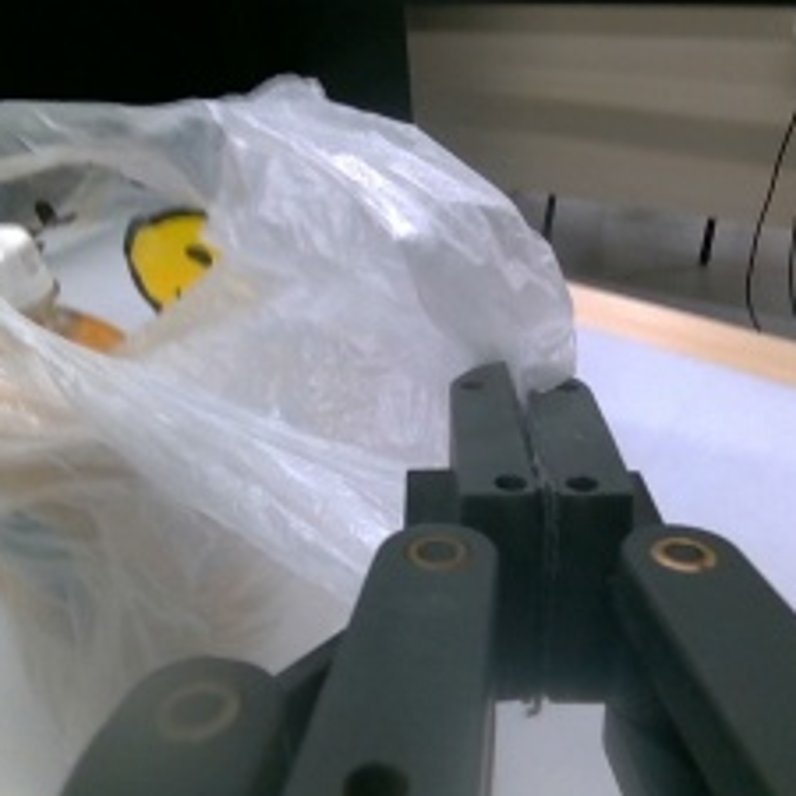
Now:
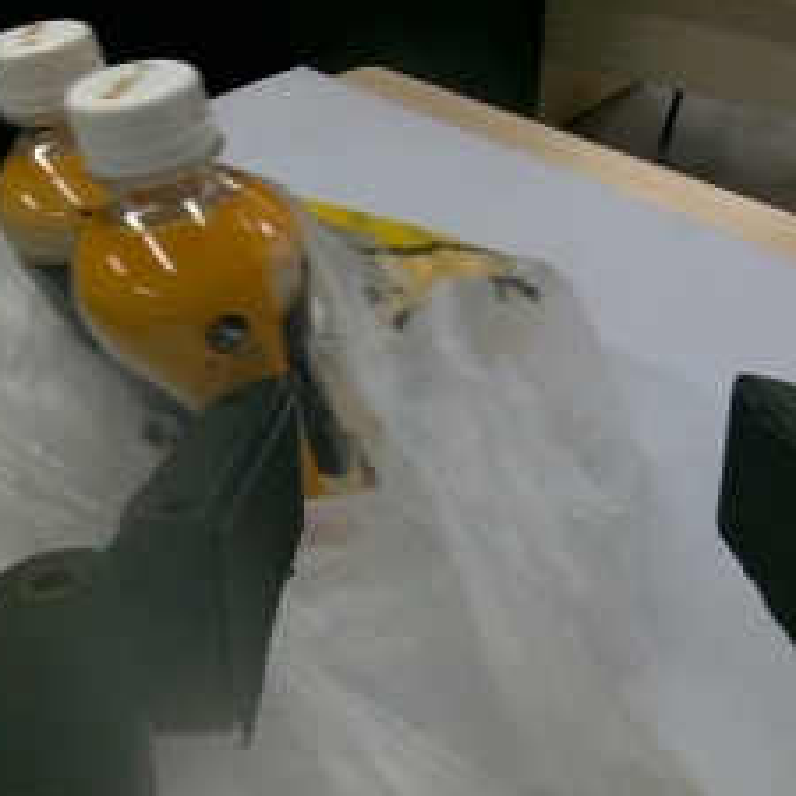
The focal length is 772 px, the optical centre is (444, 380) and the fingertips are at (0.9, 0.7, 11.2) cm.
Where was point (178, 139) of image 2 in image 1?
[23, 286]
